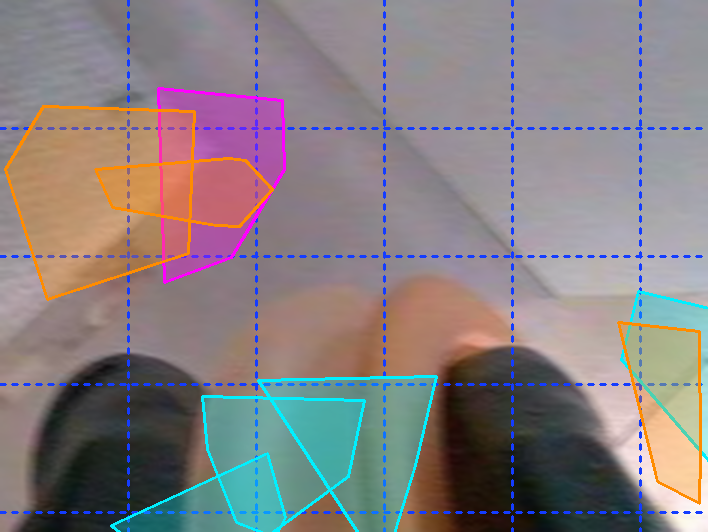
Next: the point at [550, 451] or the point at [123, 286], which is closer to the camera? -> point at [550, 451]
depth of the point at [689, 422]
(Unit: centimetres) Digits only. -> 66.4
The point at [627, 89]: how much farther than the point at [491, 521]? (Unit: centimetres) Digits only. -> 29.0
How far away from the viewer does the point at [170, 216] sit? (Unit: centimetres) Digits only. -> 59.9
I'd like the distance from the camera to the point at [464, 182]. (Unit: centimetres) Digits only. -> 61.2
